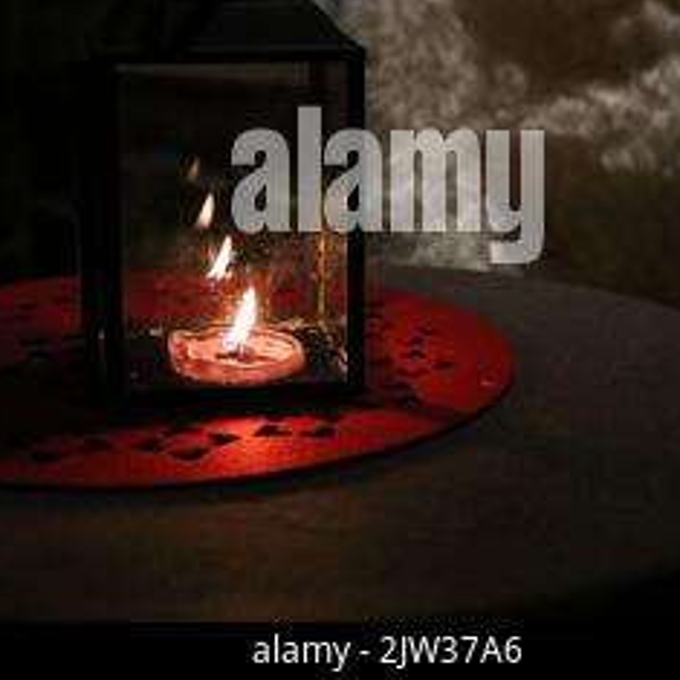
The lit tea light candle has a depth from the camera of one hundred sixteen centimetres.
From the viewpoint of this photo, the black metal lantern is one hundred fourteen centimetres away.
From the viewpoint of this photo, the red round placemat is one hundred twelve centimetres away.
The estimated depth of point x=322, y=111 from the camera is one hundred eighteen centimetres.
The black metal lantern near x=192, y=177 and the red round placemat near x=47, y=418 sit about thirteen centimetres from each other.
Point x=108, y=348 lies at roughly one hundred twelve centimetres from the camera.
